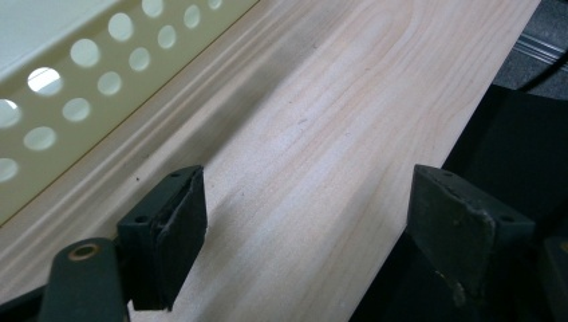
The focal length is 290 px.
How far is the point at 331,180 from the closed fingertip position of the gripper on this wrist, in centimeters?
1.1

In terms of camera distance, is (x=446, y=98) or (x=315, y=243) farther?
(x=446, y=98)

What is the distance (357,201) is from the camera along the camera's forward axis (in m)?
0.116

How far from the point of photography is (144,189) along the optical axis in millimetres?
117

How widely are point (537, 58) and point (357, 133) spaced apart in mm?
1432

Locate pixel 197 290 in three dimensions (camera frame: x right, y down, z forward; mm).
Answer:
(-31, 46, 102)

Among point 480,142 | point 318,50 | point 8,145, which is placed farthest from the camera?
point 480,142

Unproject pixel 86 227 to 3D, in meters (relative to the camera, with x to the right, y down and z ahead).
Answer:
(-0.076, 0.025, 0.111)

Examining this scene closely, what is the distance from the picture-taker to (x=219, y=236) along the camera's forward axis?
0.110 m

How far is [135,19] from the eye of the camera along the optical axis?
4.06 inches

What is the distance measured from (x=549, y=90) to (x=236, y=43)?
4.421ft

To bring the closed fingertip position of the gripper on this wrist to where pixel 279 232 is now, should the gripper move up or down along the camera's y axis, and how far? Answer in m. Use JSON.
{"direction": "down", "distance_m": 0.020}

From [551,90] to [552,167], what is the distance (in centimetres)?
114.4

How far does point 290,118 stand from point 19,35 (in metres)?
0.149

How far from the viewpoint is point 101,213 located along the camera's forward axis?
0.371 ft

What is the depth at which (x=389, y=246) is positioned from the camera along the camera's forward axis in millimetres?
109

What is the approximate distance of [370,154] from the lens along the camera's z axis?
124 mm

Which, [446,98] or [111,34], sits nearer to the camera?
[111,34]

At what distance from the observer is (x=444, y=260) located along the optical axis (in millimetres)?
75

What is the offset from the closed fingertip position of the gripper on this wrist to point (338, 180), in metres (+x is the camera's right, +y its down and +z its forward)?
(0.013, 0.000, 0.006)

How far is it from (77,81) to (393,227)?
0.410 ft

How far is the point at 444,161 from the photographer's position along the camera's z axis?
123mm

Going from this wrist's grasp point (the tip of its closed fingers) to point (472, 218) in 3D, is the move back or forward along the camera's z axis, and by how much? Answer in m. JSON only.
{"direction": "back", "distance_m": 0.049}

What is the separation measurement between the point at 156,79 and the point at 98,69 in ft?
0.090

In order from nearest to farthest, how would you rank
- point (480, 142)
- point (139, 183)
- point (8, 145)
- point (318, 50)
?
1. point (8, 145)
2. point (139, 183)
3. point (318, 50)
4. point (480, 142)

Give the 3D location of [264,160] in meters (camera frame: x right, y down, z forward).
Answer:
(-0.008, 0.000, 0.123)

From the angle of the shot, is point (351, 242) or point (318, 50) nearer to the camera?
point (351, 242)
